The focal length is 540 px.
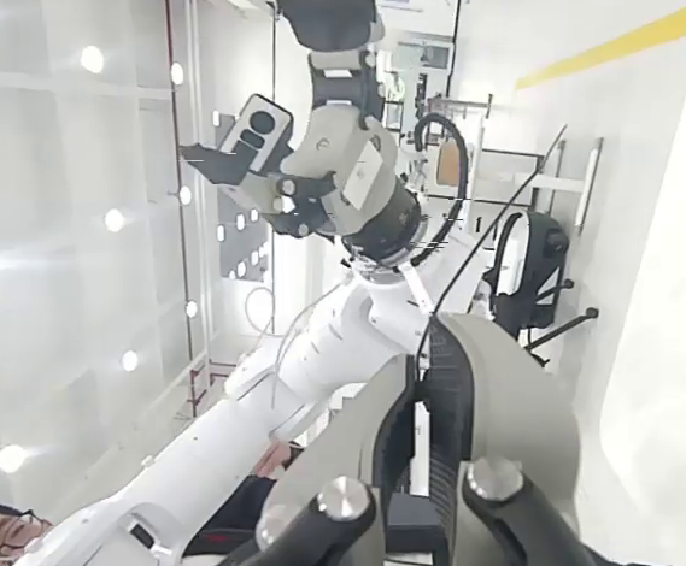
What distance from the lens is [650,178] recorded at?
6.710 feet

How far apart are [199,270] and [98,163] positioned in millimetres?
1564

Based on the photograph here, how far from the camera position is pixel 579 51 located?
10.841ft

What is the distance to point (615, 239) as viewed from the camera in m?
2.321

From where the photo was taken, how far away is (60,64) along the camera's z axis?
639.2 cm

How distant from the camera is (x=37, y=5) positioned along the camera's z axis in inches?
241.60

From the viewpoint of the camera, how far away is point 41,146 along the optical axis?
5.624 m

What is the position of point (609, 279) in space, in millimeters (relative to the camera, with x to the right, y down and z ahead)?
(1231, -4, 2324)

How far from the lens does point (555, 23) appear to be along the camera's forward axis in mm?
3935

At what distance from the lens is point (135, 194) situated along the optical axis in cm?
655.2

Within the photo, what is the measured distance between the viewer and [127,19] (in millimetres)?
7059

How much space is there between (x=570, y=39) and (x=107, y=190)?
4794mm

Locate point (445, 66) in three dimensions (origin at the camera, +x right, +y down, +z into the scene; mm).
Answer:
(1436, -2796, 7394)

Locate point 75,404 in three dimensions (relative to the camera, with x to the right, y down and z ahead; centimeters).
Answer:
(-258.2, 125.8, 561.2)

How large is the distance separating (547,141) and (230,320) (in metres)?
4.618
